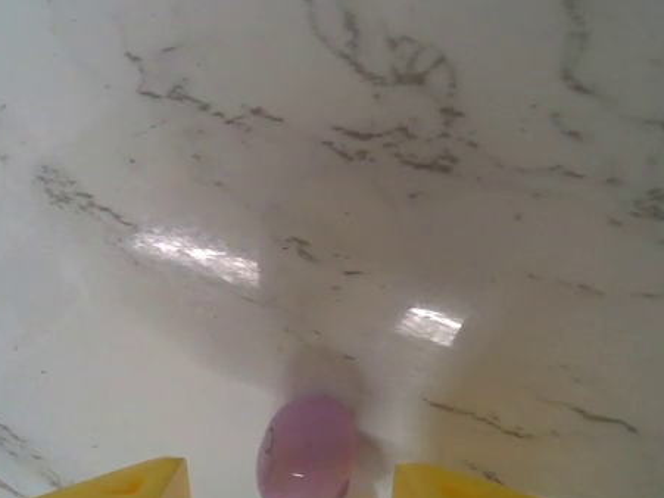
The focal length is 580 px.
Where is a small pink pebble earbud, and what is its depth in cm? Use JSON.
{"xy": [309, 442], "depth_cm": 9.1}
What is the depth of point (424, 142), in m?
0.073
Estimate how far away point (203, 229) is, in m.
0.091
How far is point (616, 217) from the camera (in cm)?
6.9
